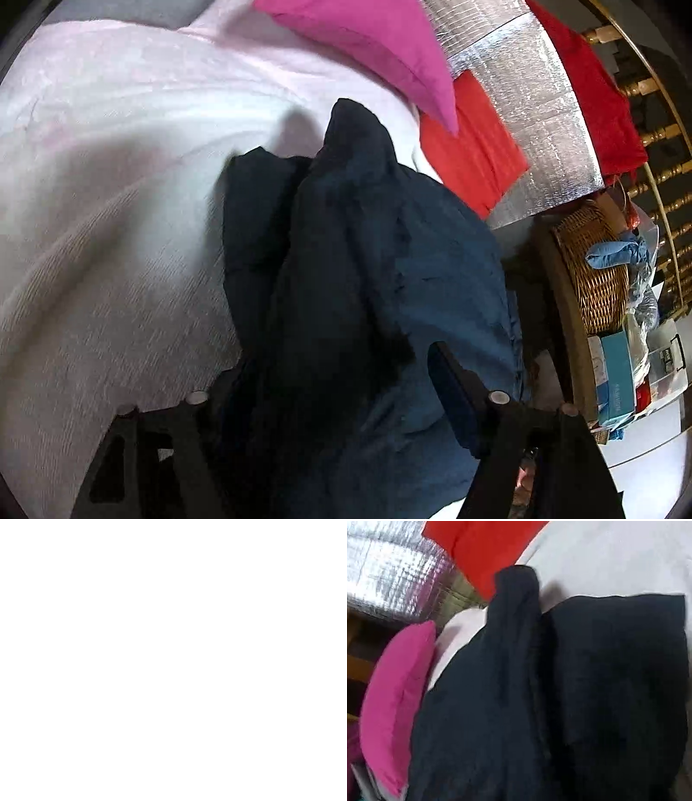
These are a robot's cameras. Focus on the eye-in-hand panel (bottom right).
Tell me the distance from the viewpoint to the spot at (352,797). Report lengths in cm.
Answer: About 75.8 centimetres
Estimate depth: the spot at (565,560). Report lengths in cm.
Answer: About 33.6 centimetres
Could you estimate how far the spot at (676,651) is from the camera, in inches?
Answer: About 5.3 inches
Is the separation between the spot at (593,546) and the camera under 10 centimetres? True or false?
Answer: False
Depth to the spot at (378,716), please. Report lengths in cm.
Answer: About 58.2 centimetres
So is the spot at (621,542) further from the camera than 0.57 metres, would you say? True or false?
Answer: False
